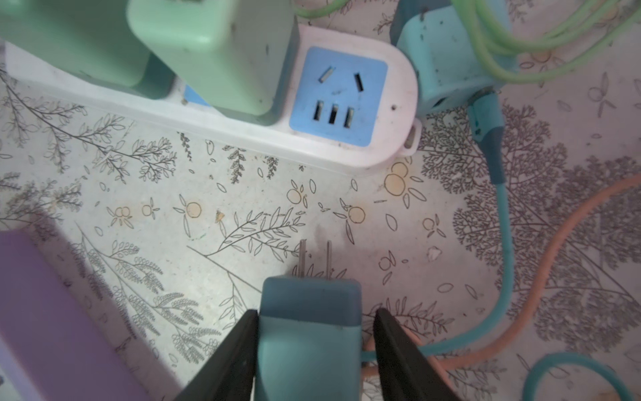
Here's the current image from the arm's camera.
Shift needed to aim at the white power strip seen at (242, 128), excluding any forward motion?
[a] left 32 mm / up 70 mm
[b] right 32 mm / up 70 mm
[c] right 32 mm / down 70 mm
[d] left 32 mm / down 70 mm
a
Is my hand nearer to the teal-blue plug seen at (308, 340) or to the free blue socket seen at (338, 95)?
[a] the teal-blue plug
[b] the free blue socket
a
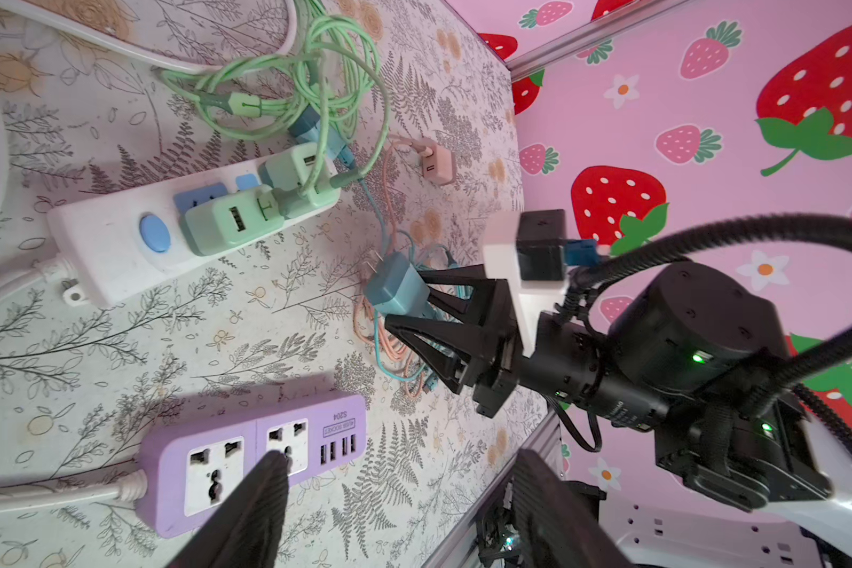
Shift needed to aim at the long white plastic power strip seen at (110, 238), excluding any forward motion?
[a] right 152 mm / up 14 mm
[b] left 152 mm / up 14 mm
b
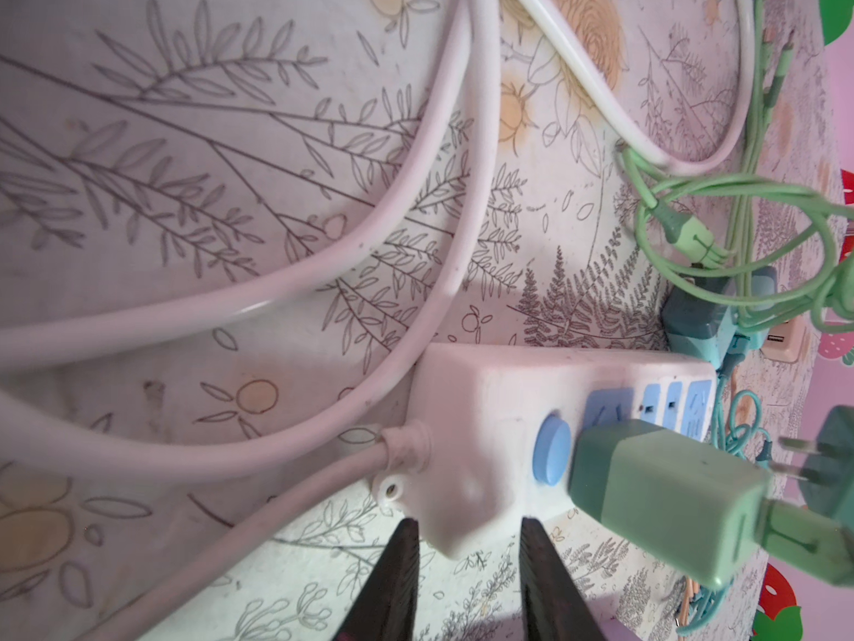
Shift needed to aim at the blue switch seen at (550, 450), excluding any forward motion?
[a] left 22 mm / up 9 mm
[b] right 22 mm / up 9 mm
b
